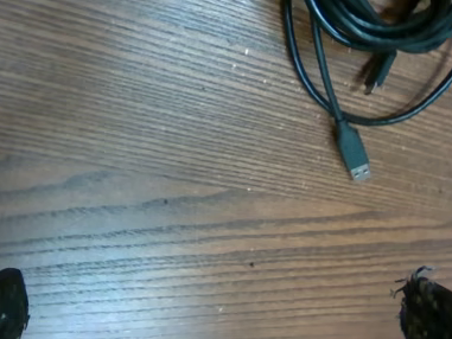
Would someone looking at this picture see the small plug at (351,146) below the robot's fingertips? no
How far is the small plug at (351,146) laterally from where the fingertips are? 8.1 cm to the right
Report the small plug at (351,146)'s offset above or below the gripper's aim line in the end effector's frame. 2.5 cm down
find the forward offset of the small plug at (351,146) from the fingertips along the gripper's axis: roughly 14.4 cm
